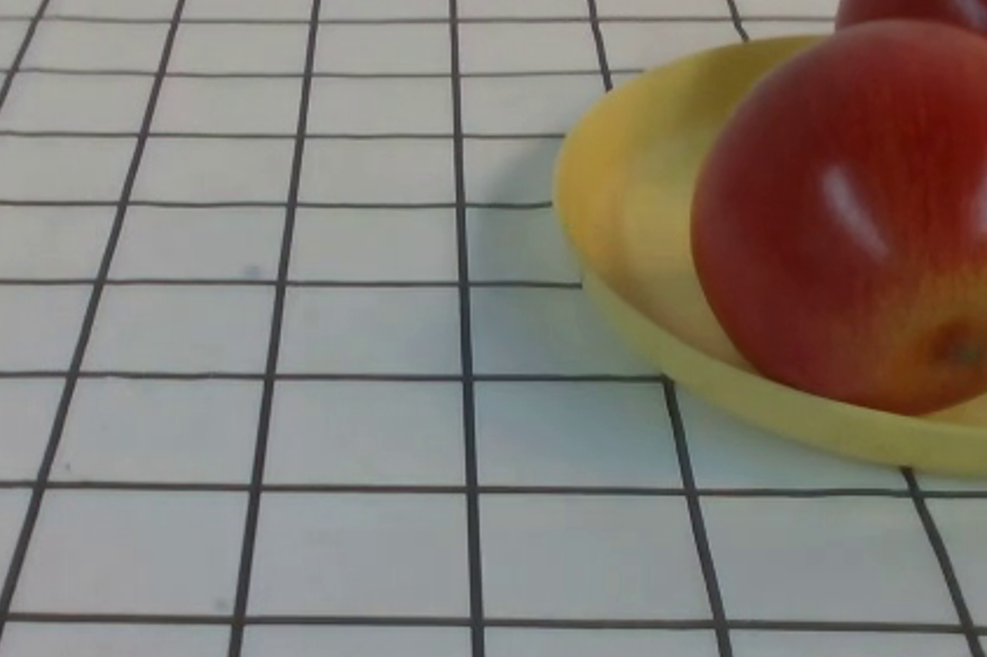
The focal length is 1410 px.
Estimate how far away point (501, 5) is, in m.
0.491
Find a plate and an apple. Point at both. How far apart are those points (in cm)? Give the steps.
Plate: at (627, 160), depth ~ 39.7 cm
Apple: at (894, 220), depth ~ 27.4 cm
Difference in the image plane ~ 4.8 cm
Depth difference = 39.7 - 27.4 = 12.3 cm
Total distance = sqrt(difference in the image plane**2 + depth difference**2) = sqrt(4.8**2 + 12.3**2) = 13.2 cm
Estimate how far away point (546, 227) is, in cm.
38.6
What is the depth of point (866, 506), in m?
0.303
